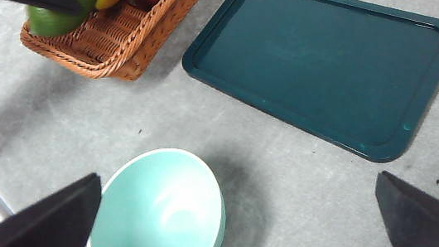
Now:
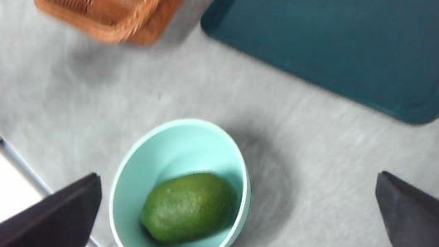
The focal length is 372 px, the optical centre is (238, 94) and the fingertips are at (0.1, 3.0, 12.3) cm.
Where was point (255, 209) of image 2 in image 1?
[229, 244]
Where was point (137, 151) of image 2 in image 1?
[117, 179]
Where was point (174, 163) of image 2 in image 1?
[152, 194]
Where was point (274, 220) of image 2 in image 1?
out of view
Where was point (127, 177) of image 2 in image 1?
[106, 208]
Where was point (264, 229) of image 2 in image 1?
out of view
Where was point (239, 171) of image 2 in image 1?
[215, 204]
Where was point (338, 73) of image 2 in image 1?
[310, 112]
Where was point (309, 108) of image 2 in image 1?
[283, 145]
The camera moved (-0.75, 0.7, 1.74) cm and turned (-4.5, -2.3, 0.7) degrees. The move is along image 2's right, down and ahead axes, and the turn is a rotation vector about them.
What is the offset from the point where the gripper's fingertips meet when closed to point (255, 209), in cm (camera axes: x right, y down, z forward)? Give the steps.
In image 1: (229, 244)
Lens distortion: small
With the camera's turn undone = (229, 244) rotated by (4.5, 2.3, -0.7) degrees = (246, 211)
Shift in x = 246 - 255 = -9 px, too small to triangulate
Depth by eye ≈ 32.2 cm
Right of the camera = (x - centre x) * depth / focal length = (255 - 238) * 32.2 / 372 = 1.5 cm
Down from the camera = (y - centre y) * depth / focal length = (209 - 94) * 32.2 / 372 = 10.0 cm
Offset = (right, down, depth) - fingertips = (1.5, 10.0, 32.2) - (0.1, 3.0, 12.3) = (1.4, 7.0, 19.9) cm
Would closing now pinch that exact spot? no
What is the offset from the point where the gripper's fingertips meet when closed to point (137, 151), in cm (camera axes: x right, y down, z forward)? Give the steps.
In image 1: (117, 179)
Lens distortion: small
With the camera's turn undone = (117, 179) rotated by (4.5, 2.3, -0.7) degrees = (136, 149)
Shift in y = 149 - 151 = -2 px, too small to triangulate
Depth by eye ≈ 32.4 cm
Right of the camera = (x - centre x) * depth / focal length = (137 - 238) * 32.4 / 372 = -8.8 cm
Down from the camera = (y - centre y) * depth / focal length = (151 - 94) * 32.4 / 372 = 5.0 cm
Offset = (right, down, depth) - fingertips = (-8.8, 5.0, 32.4) - (0.1, 3.0, 12.3) = (-8.9, 2.0, 20.1) cm
Would closing now pinch that exact spot? no
